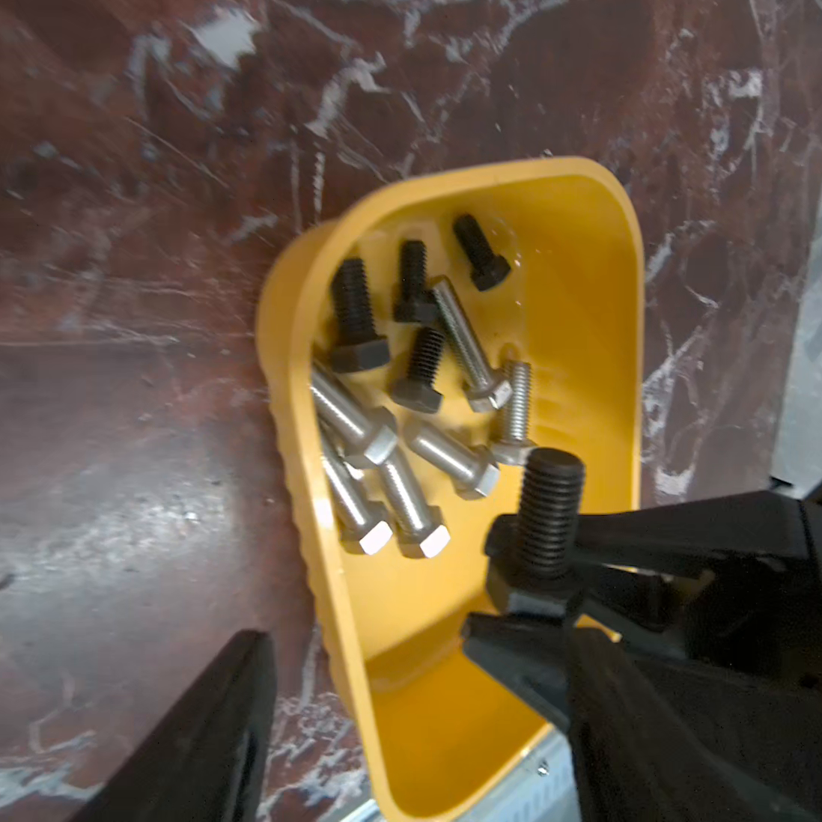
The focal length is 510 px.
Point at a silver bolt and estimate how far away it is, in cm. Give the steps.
Location: (489, 389)
Opposite edges: (456, 295), (494, 408)
Size in the image = sqrt((494 - 456)^2 + (408 - 295)^2) = 119 px
Actual size: about 5.5 cm
Distance from the camera = focal length * actual size / size in the image = 510 * 5.5 / 119 = 23.6 cm
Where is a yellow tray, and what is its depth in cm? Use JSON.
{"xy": [444, 726], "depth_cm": 24.4}
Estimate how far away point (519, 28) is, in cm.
23.6
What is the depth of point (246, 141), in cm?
17.6
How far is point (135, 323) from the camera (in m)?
0.166
